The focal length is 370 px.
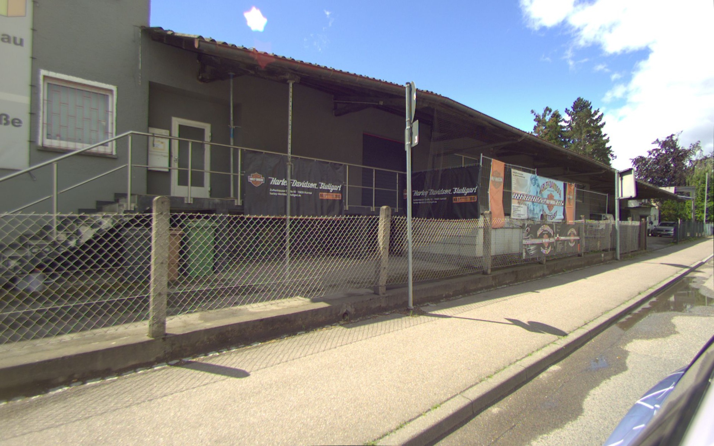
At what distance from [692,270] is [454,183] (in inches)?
343

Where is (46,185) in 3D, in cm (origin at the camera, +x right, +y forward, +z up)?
(-571, 690, 60)

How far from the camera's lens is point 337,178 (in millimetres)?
9438

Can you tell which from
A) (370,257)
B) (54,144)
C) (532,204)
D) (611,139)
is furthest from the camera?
(611,139)

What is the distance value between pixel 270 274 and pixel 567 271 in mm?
7836

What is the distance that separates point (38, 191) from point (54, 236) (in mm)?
1852

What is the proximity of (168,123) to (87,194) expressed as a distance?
245 cm

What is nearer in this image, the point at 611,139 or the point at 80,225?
the point at 80,225

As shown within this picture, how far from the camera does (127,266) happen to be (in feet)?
20.7

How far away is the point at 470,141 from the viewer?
55.1ft

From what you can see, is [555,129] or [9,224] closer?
[9,224]

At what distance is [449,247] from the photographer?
10050 mm

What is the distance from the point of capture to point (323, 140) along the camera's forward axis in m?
11.2

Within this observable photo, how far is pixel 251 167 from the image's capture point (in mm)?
7889

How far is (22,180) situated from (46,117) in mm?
1247

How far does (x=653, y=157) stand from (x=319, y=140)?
78300mm

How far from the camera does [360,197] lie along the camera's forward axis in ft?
40.2

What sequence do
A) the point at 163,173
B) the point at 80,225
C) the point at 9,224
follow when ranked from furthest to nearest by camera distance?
the point at 163,173 > the point at 9,224 > the point at 80,225

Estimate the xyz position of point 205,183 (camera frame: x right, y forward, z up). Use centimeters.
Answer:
(-375, 941, 88)

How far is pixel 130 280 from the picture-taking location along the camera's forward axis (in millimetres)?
6338

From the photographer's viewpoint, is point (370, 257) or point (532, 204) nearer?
point (370, 257)

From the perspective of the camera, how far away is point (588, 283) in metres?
8.26

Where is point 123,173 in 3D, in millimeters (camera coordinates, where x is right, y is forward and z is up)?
(-4816, 7769, 930)
